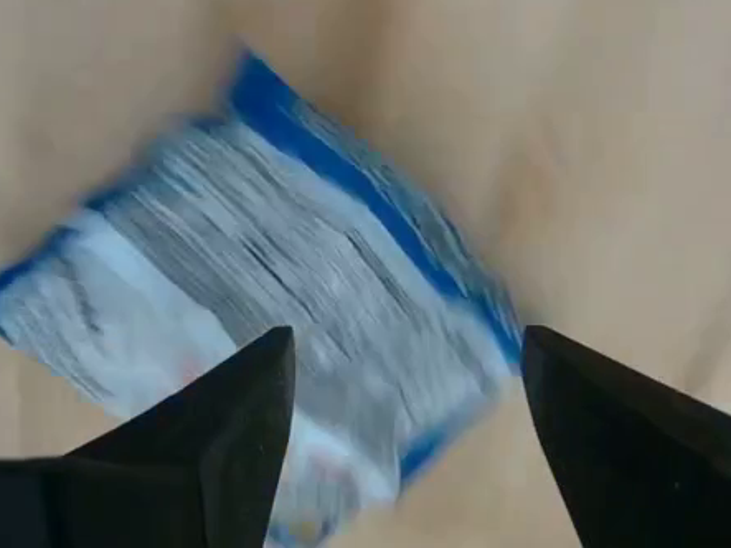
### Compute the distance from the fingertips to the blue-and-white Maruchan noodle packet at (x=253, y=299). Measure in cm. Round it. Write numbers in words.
six centimetres

